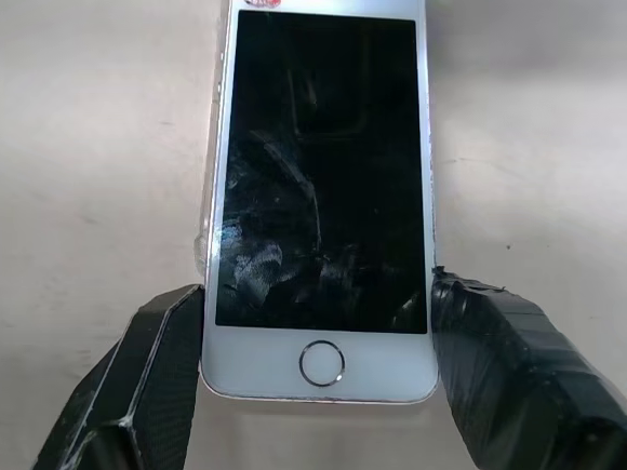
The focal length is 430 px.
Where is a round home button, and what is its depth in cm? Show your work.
Position in the image: (322, 362)
Edge pixels: (322, 340), (322, 387)
Span in the image = 387 − 340 = 47 px
True span ≈ 1.0 cm
Depth = focal length × true span ÷ span in the image = 430 × 1.0 ÷ 47 = 9.1 cm
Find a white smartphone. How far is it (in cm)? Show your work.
Position in the image: (320, 259)
Edge pixels: (211, 201), (431, 201)
Span in the image = 431 − 211 = 220 px
True span ≈ 5.4 cm
Depth = focal length × true span ÷ span in the image = 430 × 5.4 ÷ 220 = 10.6 cm
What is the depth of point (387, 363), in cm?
9.6
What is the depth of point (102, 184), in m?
0.11
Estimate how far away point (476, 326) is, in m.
0.08
